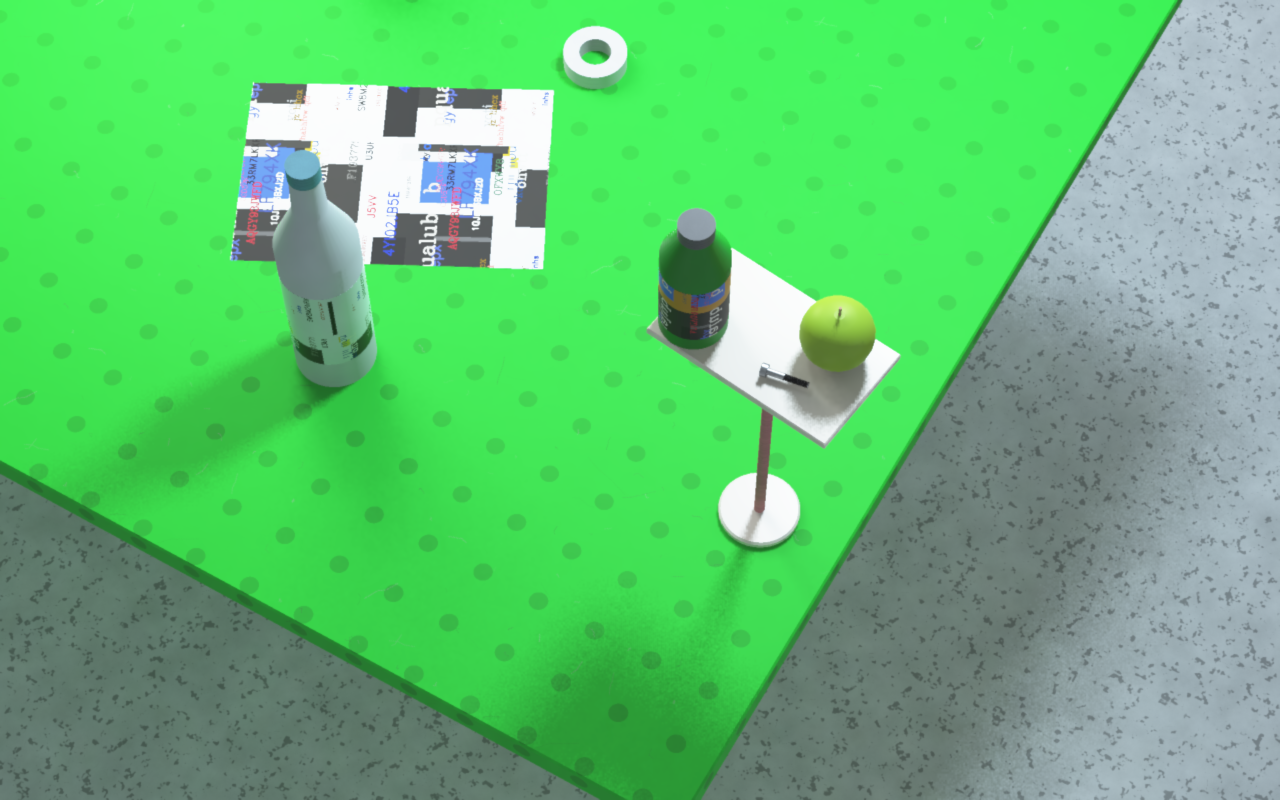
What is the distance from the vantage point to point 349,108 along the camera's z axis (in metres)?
2.682

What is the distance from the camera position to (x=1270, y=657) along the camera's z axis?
10.958ft

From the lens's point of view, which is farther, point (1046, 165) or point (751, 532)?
point (1046, 165)

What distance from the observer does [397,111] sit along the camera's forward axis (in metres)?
2.680

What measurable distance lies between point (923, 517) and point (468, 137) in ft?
3.338

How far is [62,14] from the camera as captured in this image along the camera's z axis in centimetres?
274.0

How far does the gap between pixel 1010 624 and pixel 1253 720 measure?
1.024ft

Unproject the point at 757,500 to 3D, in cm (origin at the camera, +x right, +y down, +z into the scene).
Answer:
(10.5, 8.9, 242.8)

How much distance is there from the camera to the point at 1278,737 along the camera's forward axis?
3.287 metres

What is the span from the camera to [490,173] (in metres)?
2.643

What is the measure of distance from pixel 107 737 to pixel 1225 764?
4.403 ft

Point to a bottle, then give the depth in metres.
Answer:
(694, 282), 2.115 metres

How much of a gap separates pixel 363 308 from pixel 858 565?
1.126m

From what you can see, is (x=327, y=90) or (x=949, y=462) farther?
(x=949, y=462)

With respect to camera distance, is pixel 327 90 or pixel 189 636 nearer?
pixel 327 90

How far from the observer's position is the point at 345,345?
8.088ft

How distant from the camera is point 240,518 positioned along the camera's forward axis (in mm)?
2452

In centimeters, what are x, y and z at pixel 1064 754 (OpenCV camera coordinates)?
(50.9, 42.5, 327.5)
